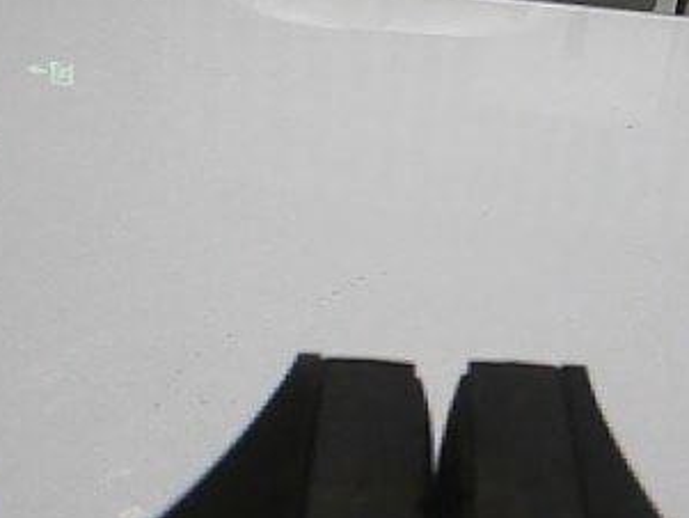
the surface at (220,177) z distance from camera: 56.3 cm
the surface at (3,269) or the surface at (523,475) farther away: the surface at (3,269)
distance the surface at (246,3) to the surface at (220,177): 28.6 cm
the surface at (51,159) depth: 56.9 cm
